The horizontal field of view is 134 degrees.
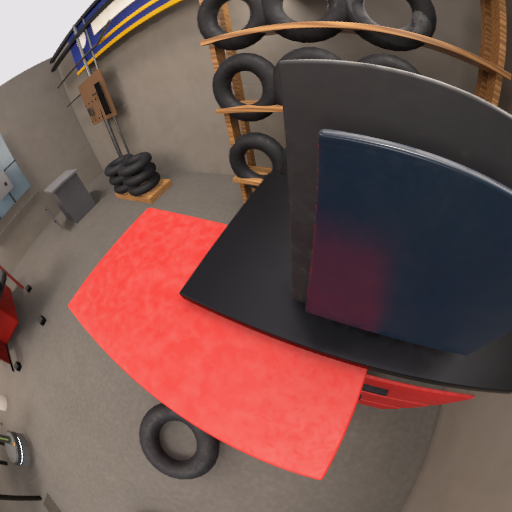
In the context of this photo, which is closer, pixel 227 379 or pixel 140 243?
pixel 227 379

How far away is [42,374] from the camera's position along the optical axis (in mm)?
1618

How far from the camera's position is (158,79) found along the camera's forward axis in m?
2.47

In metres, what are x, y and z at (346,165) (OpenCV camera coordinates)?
(0.090, -0.090, 0.192)

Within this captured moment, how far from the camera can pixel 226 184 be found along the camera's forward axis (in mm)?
3423

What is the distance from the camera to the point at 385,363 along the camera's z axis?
1.465 ft

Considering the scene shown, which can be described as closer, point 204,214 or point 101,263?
point 101,263

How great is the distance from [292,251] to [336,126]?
0.27 metres

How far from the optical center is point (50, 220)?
4193 mm

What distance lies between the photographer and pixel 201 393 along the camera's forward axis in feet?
1.65

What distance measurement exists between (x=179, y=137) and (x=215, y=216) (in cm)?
183.2

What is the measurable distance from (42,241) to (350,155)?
6.56m

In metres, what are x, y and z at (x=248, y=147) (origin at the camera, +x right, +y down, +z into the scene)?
(-0.075, -1.083, 1.995)

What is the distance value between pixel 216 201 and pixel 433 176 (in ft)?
10.46

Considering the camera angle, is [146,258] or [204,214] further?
[204,214]

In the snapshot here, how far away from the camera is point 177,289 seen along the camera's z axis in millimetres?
734

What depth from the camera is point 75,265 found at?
9.225 feet

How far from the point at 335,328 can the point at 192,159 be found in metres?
3.97

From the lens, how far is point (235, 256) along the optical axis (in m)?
0.74

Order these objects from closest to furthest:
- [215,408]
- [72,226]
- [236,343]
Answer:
[215,408], [236,343], [72,226]

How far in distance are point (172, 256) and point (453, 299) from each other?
2.903 feet

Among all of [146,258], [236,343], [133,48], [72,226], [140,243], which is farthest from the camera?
[72,226]

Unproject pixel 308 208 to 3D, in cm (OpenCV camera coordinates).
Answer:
(8.5, -7.7, 34.2)
